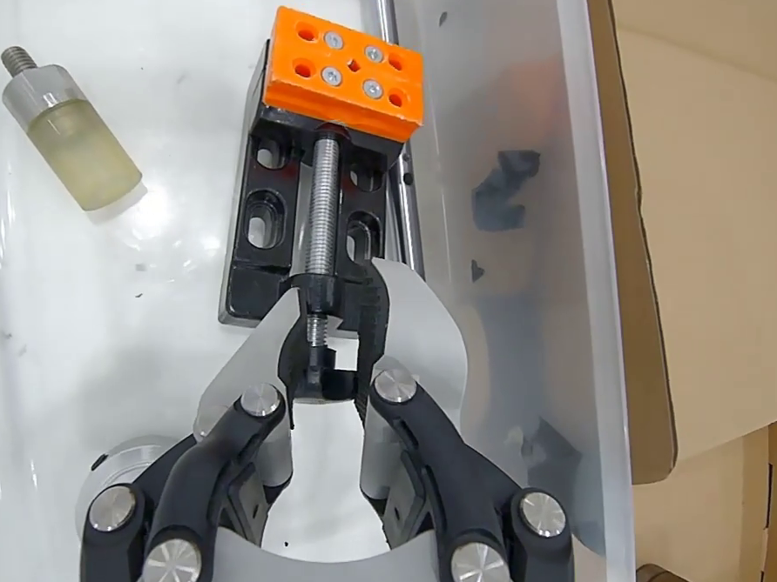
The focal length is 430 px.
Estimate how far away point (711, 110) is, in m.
0.218
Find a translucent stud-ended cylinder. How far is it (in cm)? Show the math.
Position in the image: (75, 141)
Opposite edges: (7, 49), (119, 202)
Apparent size = √((119 - 7)² + (202 - 49)²) = 190 px
Actual size ≈ 6.4 cm
Distance = focal length · actual size / apparent size = 430 · 6.4 / 190 = 14.5 cm
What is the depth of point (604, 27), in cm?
12.0
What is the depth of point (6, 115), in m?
0.156
